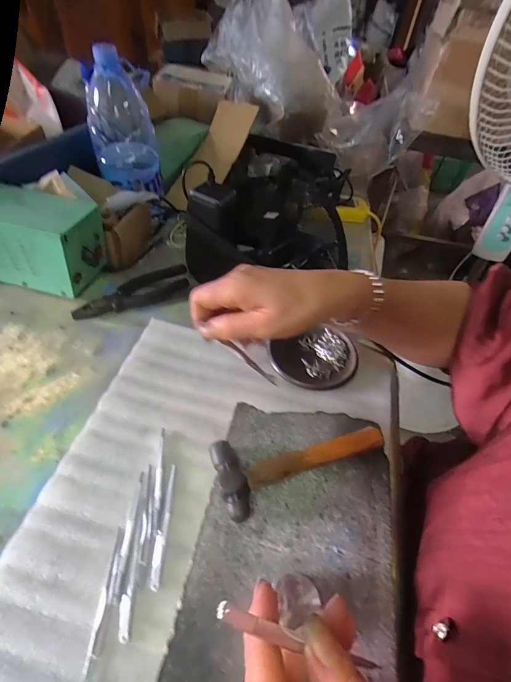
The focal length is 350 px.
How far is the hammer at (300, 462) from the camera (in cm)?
30.8
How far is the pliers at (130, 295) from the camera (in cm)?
49.5
